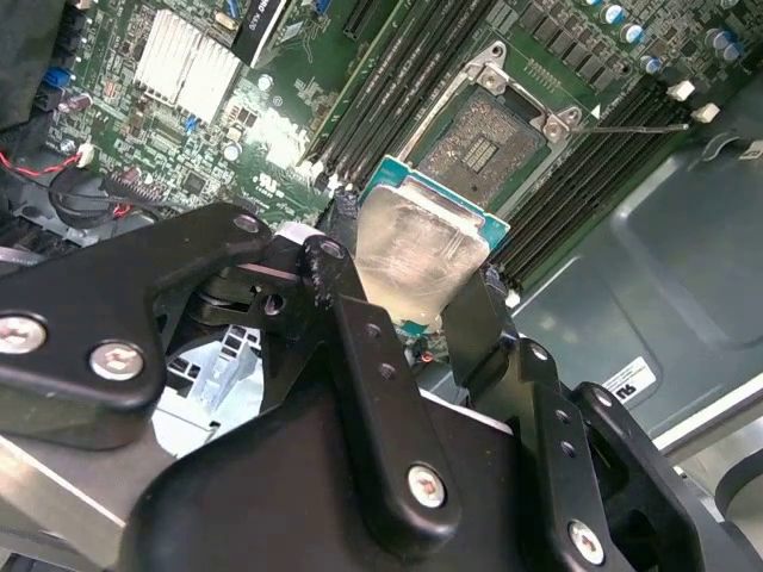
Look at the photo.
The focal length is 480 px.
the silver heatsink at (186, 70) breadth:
4 cm
